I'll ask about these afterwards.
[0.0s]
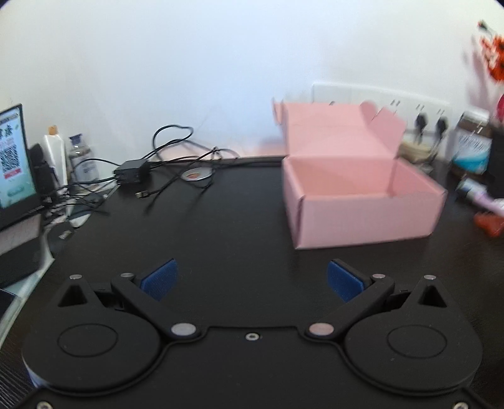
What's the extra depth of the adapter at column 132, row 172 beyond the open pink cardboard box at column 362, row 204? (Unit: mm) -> approximately 192 millimeters
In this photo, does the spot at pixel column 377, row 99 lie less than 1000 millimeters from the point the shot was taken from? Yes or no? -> yes
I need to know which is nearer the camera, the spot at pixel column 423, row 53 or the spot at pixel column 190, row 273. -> the spot at pixel column 190, row 273
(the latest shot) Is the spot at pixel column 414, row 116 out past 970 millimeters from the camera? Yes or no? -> no
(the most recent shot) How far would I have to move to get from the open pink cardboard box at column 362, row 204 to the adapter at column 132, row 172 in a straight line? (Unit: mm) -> approximately 382 millimeters
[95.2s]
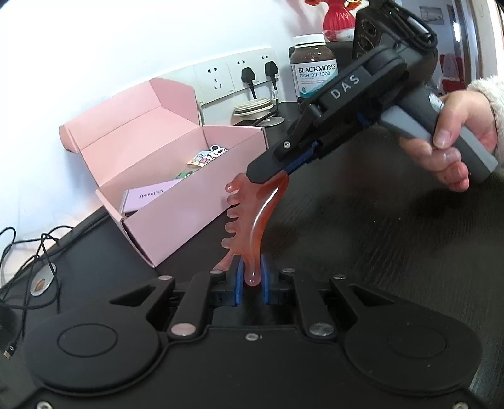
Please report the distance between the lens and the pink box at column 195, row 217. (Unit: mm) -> approximately 212 millimeters
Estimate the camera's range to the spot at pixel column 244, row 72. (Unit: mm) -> approximately 470 millimeters
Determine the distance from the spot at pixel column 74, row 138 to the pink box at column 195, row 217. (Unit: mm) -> approximately 249 millimeters
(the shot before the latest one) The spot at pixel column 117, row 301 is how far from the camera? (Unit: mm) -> approximately 81 millimeters
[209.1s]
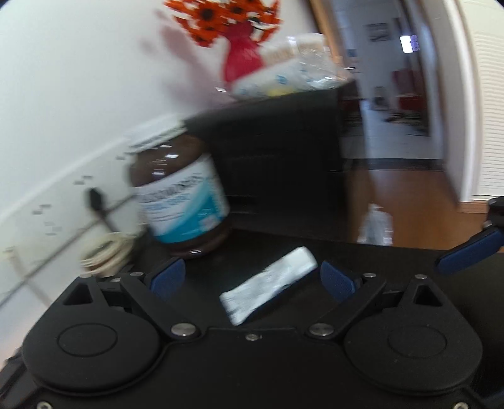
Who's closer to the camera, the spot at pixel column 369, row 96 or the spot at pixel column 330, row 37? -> the spot at pixel column 330, row 37
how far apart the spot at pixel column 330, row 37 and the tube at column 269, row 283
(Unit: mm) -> approximately 1248 millimeters
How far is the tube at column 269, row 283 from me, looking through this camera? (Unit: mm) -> approximately 184 millimeters
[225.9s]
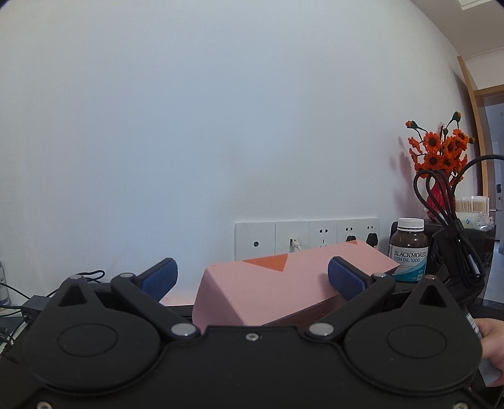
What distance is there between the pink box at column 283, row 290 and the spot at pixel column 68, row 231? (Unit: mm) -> approximately 428 millimeters
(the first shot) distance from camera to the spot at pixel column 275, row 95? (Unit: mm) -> approximately 460 millimeters
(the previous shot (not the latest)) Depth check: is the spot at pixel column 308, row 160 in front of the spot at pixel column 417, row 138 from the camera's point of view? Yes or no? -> yes
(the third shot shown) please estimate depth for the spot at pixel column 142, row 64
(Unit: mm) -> approximately 354 millimeters
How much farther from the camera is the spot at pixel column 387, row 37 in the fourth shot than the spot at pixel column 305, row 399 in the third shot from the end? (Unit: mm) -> 641 millimeters
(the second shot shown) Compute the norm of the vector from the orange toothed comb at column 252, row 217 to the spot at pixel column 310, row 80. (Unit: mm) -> approximately 364 millimeters
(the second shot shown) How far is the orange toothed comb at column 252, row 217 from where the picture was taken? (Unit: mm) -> approximately 171 millimeters
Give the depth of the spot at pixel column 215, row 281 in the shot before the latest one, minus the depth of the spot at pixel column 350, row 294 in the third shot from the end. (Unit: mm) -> 148 millimeters
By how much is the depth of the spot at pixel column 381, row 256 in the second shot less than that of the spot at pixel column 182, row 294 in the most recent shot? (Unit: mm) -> 276 millimeters
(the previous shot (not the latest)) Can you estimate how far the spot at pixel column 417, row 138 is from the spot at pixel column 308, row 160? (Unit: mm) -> approximately 3036 millimeters
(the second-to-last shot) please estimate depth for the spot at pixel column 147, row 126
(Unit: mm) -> approximately 219 millimeters
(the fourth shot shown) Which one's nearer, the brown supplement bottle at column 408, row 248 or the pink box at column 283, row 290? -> the pink box
